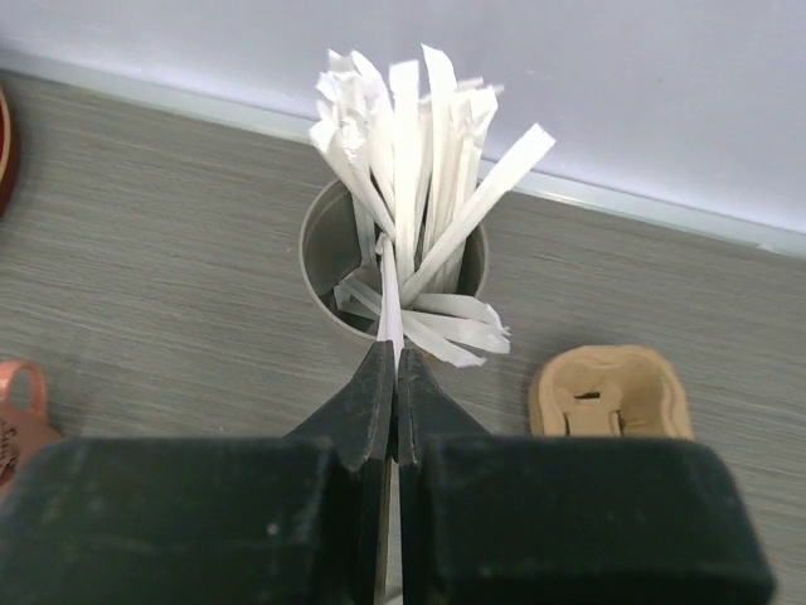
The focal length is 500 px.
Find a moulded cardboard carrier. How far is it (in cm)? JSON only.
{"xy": [611, 392], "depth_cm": 38.1}
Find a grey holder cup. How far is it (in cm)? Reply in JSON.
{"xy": [324, 259], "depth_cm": 29.2}
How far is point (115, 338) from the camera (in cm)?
39.9
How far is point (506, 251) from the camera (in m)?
0.440
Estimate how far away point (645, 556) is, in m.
0.029
